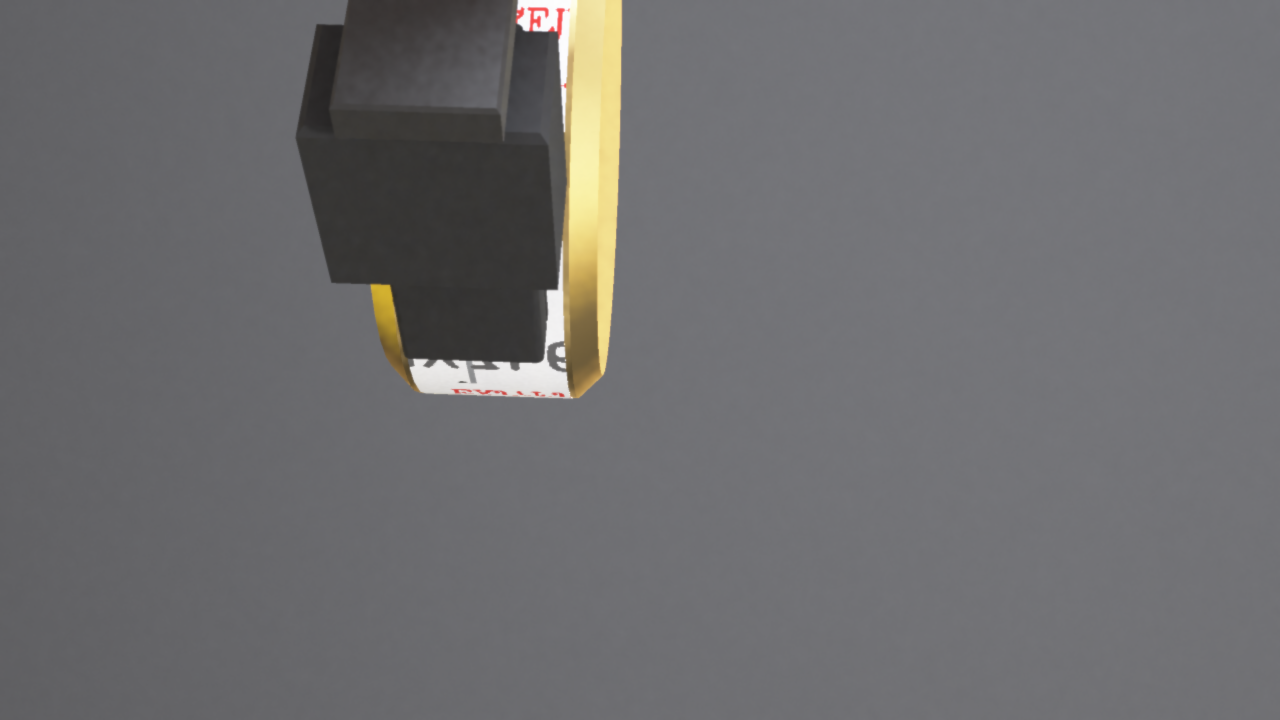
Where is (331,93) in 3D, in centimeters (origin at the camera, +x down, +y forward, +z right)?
(-3.1, 21.4, -3.6)

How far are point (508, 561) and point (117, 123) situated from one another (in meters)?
0.234

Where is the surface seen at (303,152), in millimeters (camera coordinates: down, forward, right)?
(-24, 214, -39)

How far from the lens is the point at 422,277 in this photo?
9.22 inches

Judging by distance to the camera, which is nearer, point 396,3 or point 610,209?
point 396,3

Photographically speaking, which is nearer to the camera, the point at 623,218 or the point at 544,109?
the point at 544,109

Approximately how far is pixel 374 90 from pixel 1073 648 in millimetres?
397

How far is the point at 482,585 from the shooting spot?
56.2cm

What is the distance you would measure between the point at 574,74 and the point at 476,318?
0.128 ft

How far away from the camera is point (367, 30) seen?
0.211m

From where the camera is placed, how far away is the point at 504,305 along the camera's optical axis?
258 millimetres

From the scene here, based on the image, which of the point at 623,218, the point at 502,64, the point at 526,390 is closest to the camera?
the point at 502,64

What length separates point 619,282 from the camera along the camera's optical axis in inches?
24.67

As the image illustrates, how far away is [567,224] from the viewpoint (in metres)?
0.271

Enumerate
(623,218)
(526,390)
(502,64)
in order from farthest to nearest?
(623,218) → (526,390) → (502,64)

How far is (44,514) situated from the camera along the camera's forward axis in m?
0.575

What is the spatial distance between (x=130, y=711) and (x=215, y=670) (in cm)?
2.7

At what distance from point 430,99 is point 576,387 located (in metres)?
0.100

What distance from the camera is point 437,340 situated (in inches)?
10.49

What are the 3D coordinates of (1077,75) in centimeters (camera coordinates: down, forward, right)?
(-10.6, 68.1, 16.3)

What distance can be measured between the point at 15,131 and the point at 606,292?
16.56 inches

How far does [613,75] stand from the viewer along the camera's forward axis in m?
0.312

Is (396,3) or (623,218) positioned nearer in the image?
(396,3)
